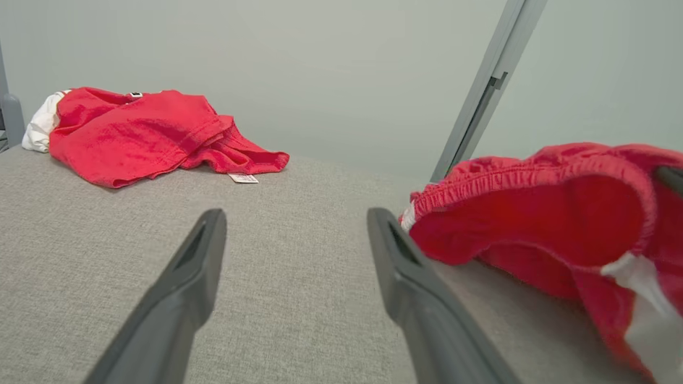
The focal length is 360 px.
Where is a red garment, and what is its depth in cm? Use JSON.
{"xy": [123, 139], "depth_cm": 36.0}
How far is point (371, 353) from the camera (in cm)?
22.4
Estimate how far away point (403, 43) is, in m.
0.66
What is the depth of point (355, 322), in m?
0.24
